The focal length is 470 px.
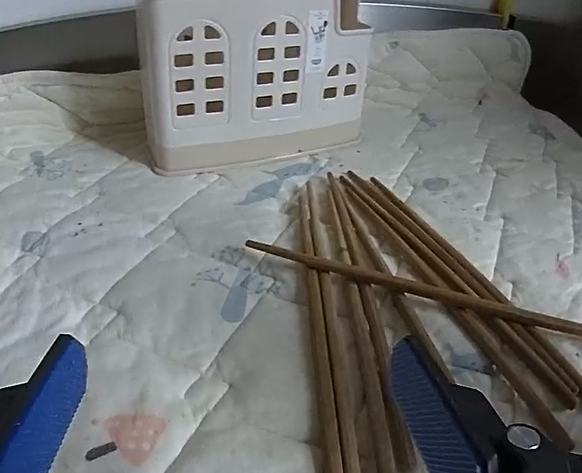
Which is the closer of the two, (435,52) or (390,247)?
(390,247)

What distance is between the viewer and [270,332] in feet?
0.78

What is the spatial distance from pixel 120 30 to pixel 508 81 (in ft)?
1.57

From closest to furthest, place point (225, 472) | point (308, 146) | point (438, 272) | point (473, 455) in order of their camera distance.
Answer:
point (473, 455) → point (225, 472) → point (438, 272) → point (308, 146)

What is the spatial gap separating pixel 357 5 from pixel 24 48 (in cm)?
30.1

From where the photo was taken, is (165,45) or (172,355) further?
(165,45)

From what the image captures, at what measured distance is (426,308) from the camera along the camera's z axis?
0.844ft

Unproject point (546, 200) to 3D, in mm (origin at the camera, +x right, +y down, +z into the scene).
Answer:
(222, -28, 361)

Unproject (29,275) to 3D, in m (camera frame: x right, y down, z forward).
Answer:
(-0.156, 0.025, 0.250)

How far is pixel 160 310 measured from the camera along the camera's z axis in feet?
0.79

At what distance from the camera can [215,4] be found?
0.941ft

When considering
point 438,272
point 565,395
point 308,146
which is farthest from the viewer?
point 308,146

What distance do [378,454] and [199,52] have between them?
27.2cm

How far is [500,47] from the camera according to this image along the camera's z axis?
51.1 centimetres

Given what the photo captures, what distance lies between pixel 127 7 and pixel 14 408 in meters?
0.41

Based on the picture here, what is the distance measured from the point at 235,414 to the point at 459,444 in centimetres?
14.2

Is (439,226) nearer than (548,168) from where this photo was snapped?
Yes

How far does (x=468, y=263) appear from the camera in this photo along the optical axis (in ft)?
0.92

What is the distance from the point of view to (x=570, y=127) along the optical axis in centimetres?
49.9

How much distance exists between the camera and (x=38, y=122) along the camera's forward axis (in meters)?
0.37

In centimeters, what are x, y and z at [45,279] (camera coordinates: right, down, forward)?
(-14.4, 2.7, 24.9)

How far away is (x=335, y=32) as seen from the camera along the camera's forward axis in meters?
0.34

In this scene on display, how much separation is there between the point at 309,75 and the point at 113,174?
0.17m
